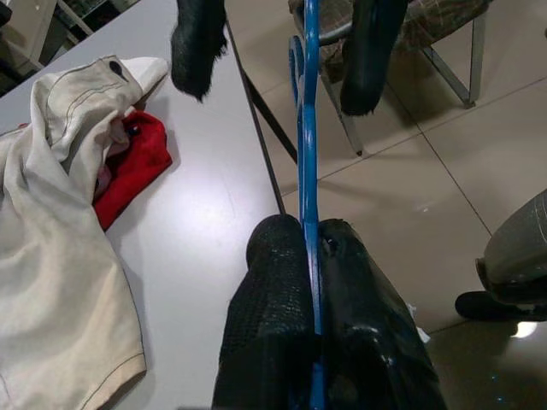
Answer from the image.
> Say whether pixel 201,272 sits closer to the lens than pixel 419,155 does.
yes
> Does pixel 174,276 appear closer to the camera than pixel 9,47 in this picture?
yes
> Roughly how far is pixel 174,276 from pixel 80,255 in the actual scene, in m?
0.093 m
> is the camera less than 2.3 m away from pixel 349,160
yes
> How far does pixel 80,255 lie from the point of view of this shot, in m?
0.308 m
